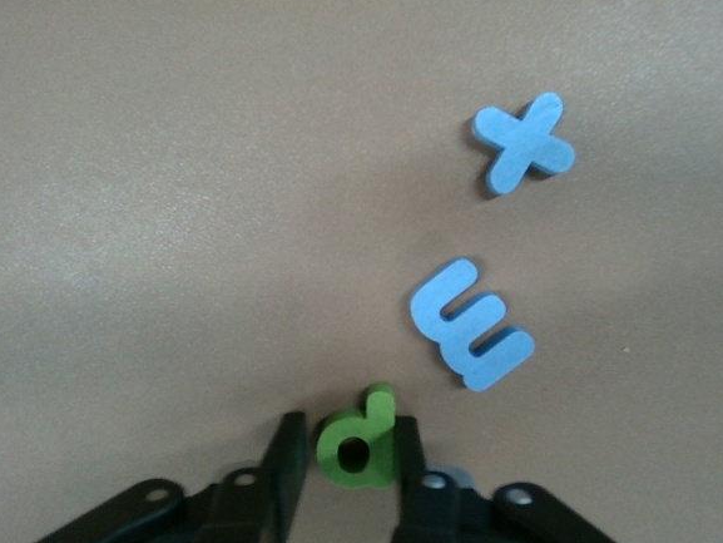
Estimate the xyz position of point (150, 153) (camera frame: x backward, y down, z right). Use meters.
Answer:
(-0.147, -0.035, -0.063)

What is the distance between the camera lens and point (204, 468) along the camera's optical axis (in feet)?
0.528

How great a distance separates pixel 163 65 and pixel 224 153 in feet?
0.099

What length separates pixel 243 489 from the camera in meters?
0.114

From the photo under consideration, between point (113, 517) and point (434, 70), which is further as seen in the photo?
point (434, 70)

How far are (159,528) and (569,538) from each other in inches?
3.37

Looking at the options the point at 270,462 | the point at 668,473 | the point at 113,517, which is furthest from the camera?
the point at 668,473

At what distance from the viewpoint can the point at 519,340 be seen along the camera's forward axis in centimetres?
14.0

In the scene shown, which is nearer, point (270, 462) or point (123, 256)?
point (270, 462)

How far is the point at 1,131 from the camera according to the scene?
149 millimetres

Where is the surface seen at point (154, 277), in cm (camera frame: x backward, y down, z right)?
(-15.2, 0.2, -6.4)

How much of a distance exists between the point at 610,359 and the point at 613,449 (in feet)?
0.099

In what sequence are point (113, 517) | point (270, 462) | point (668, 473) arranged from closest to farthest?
point (113, 517), point (270, 462), point (668, 473)

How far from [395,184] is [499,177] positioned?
1.17 inches

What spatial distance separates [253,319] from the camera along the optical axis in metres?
0.152

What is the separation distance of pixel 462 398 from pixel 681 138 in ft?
0.327

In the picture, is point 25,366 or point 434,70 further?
point 25,366

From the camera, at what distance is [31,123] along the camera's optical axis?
0.148 meters

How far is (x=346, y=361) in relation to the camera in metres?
0.152

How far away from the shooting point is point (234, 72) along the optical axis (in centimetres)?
14.2

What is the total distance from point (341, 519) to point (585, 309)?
10.5 cm

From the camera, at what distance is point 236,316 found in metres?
0.152

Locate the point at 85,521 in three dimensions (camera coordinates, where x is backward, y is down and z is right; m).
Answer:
(-0.102, 0.052, -0.057)
